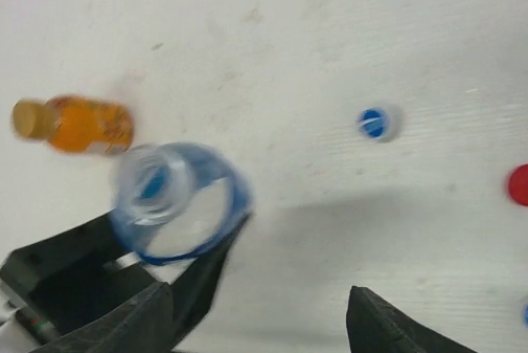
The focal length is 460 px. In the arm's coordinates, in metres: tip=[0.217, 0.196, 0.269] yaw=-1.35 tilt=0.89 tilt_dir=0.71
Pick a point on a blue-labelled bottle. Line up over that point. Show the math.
Blue-labelled bottle: pixel (183, 203)
Spot straight below the gripper: (421, 225)
Gap right in the image ≈ -0.063 m
Gap up in the image ≈ 0.025 m
Image right, in the arm's axes = (cos(yaw), sin(yaw)) = (cos(-1.35), sin(-1.35)) = (0.219, -0.976)
Image up, in the arm's axes = (-sin(yaw), cos(yaw)) = (0.976, 0.219)
Move = gap right × image right + gap up × image up = -0.063 × (0.219, -0.976) + 0.025 × (0.976, 0.219) = (0.011, 0.067) m
Goal = tip + move = (0.217, 0.196) + (0.011, 0.067) = (0.228, 0.263) m
Length of the move = √(0.011² + 0.067²) = 0.068 m
Already lined up (within 0.02 m)? 0.068 ≥ 0.02, so no
